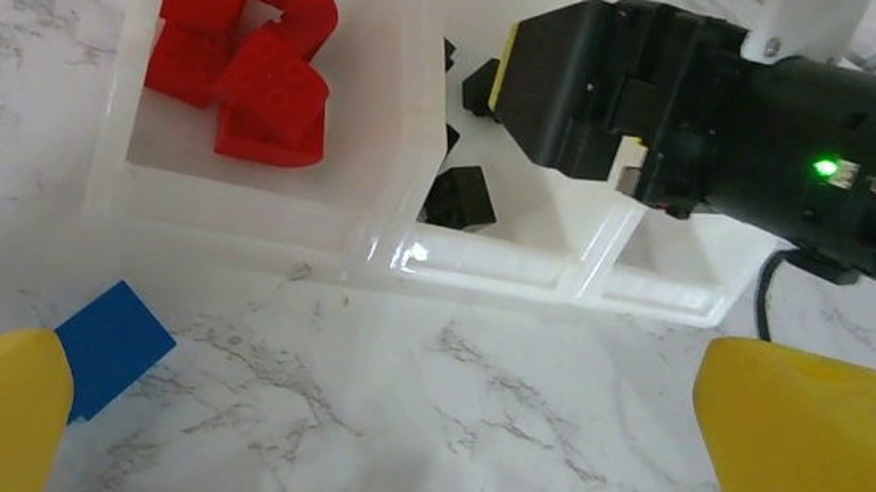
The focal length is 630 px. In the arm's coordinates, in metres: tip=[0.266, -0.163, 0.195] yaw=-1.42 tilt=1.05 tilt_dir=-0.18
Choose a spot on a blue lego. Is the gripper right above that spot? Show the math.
Blue lego: at (113, 341)
Going straight down, the gripper lands at: (146, 425)
Error right in the image ≈ -0.022 m
Error up in the image ≈ 0.025 m
Image right, in the arm's axes = (cos(yaw), sin(yaw)) = (cos(-1.42), sin(-1.42)) = (0.150, -0.989)
Image up, in the arm's axes = (-sin(yaw), cos(yaw)) = (0.989, 0.150)
Move = error right * image right + error up * image up = -0.022 * (0.150, -0.989) + 0.025 * (0.989, 0.150) = (0.021, 0.026) m
Target = tip + move = (0.266, -0.163) + (0.021, 0.026) = (0.287, -0.137) m
Distance to move = sqrt(0.021^2 + 0.026^2) = 0.033 m
Lined up (within 0.02 m)? 0.033 >= 0.02, so no
